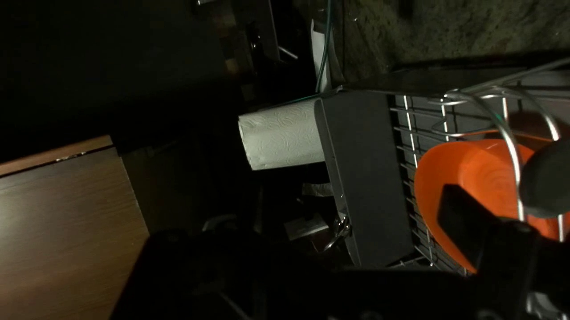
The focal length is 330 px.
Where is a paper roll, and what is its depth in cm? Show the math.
Location: (282, 136)
Opposite edges: (278, 106), (287, 166)
Size in pixels = √((287 − 278)² + (166 − 106)²) = 61 px
True size ≈ 13.2 cm
Depth = focal length × true size / size in pixels = 330 × 13.2 / 61 = 71.4 cm
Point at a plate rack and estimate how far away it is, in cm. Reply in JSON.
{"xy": [412, 134], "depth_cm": 46.5}
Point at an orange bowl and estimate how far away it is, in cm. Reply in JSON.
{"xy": [438, 177], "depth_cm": 34.4}
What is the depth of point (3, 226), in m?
0.559
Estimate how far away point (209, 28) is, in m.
1.646
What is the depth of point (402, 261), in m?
0.563
